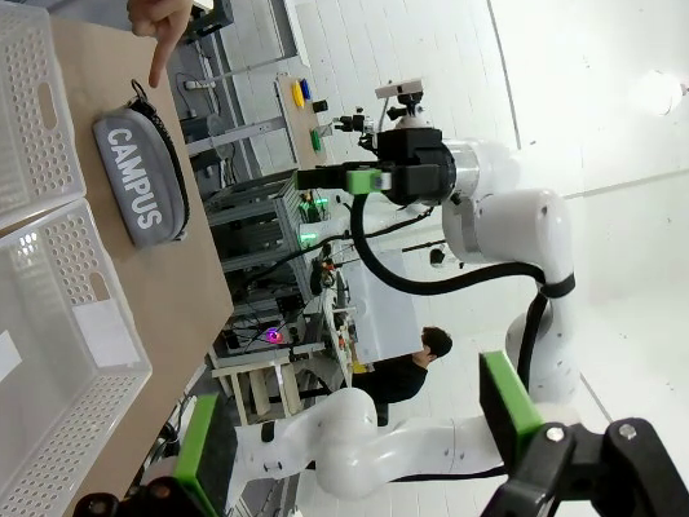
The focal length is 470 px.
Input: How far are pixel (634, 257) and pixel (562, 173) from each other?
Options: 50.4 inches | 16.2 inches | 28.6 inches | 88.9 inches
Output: 50.4 inches
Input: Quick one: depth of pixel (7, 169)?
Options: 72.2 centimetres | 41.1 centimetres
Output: 41.1 centimetres
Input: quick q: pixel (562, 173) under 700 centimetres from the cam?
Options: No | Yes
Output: Yes
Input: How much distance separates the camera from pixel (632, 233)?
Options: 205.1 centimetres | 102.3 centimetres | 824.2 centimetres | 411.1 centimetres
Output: 411.1 centimetres
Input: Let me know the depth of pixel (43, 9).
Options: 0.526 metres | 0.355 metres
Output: 0.355 metres
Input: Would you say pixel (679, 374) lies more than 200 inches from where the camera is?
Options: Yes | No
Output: No
